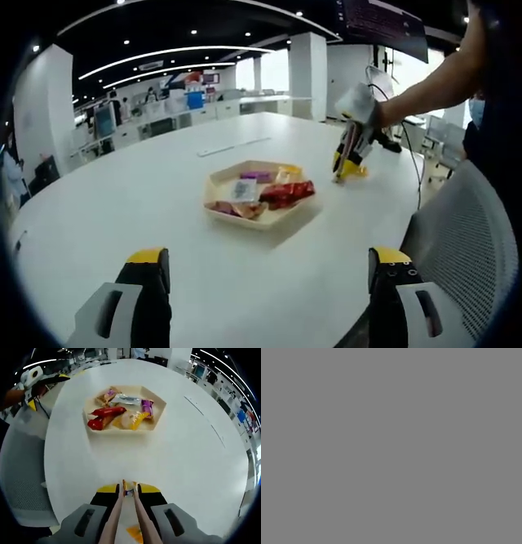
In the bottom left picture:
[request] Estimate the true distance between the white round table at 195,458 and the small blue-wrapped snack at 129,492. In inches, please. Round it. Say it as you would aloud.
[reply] seven inches
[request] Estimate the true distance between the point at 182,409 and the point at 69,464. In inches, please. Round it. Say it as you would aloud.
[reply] fifteen inches
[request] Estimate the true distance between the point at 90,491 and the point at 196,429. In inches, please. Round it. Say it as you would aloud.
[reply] thirteen inches
